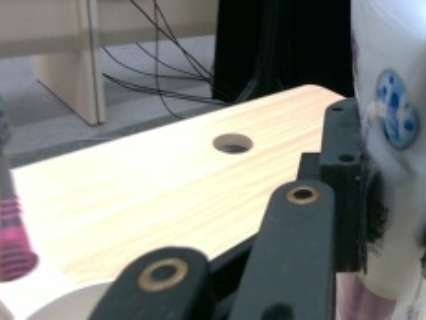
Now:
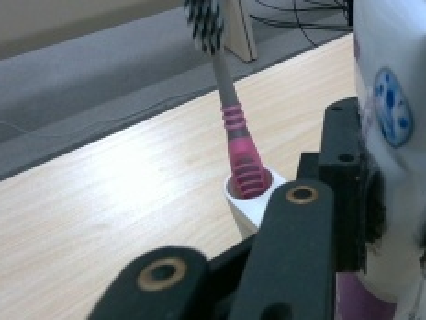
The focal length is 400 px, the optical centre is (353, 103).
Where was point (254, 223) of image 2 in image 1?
[5, 303]
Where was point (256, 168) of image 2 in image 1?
[23, 253]
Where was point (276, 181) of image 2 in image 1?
[46, 265]
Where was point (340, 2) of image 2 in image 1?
[205, 76]
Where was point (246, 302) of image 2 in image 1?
on the gripper
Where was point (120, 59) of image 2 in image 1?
out of view
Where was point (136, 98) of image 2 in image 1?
out of view
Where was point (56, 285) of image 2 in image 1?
out of view
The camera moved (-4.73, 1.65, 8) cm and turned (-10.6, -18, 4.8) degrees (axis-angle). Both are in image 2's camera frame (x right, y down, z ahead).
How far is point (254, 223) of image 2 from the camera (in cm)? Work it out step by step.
In image 1: (5, 303)
Lens distortion: small
Corrected for the turn = (5, 303) rotated by (10.6, 18, -4.8) degrees = (207, 209)
Parallax in x = 207 − 254 = -47 px
Pixels from centre = 207 − 353 = -146 px
Depth = (focal length × move right − pixels from centre × move ahead) / parallax = (400 × (-4.73) − (-146) × 8) / (-47) = (-1892 − (-1168)) / (-47) = -724 / (-47) = 15.4 cm
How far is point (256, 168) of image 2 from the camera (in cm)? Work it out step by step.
In image 1: (23, 253)
Lens distortion: too large to triangulate
Depth by eye ≈ 16.5 cm
